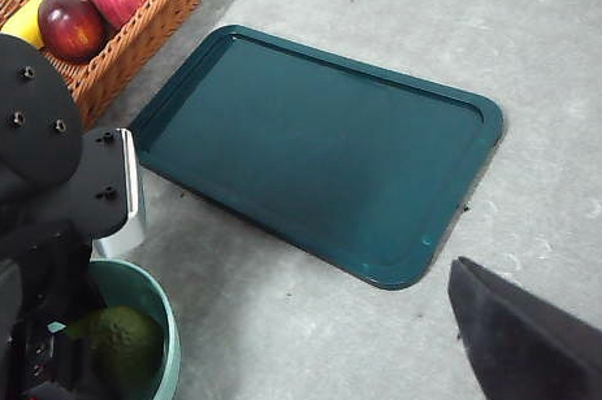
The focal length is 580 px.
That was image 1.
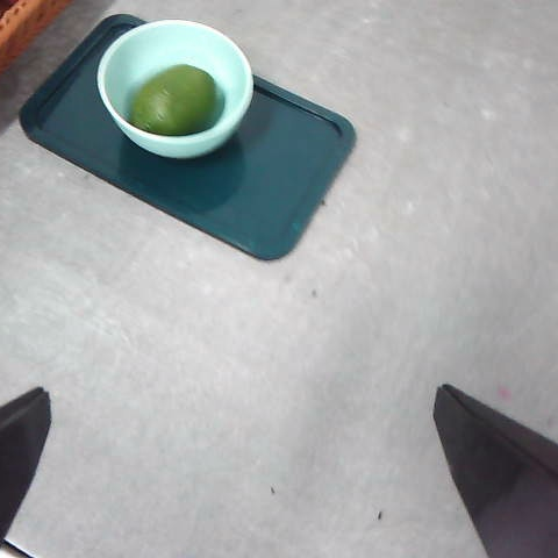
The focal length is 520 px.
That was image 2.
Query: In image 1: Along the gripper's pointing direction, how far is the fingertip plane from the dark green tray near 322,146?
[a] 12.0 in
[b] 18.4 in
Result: [a]
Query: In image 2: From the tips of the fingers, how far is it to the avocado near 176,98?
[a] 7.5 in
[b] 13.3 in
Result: [b]
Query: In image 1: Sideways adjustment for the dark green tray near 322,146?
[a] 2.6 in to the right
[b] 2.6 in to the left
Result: [a]
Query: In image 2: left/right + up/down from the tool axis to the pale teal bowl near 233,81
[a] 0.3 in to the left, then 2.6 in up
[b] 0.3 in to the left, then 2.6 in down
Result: [a]
